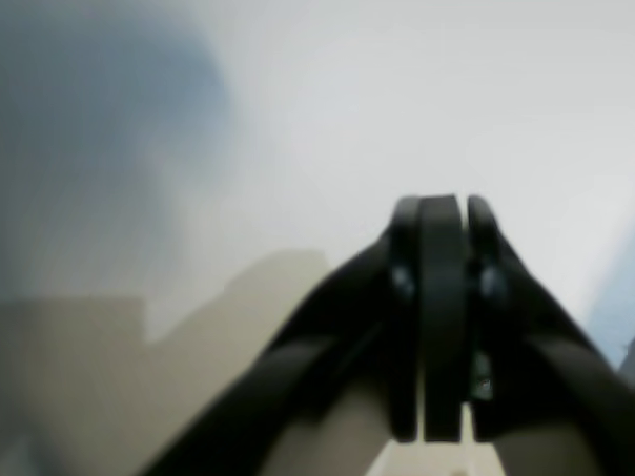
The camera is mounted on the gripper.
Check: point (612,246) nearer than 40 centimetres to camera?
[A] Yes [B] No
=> A
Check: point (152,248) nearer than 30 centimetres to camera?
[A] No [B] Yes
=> B
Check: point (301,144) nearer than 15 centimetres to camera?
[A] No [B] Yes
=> A
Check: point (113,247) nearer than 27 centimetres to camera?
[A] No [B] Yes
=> B
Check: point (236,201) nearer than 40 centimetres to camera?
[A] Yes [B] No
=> A
